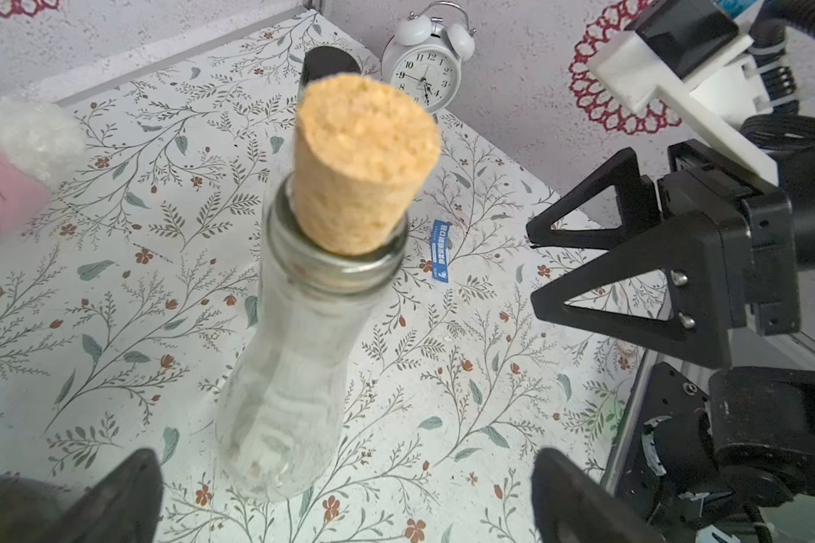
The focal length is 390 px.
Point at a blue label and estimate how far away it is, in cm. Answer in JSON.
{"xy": [440, 230], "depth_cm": 48.4}
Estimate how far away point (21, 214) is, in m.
0.348
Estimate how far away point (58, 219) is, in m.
0.400
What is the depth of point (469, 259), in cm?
48.4
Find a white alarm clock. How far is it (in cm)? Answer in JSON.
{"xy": [428, 50], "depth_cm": 51.7}
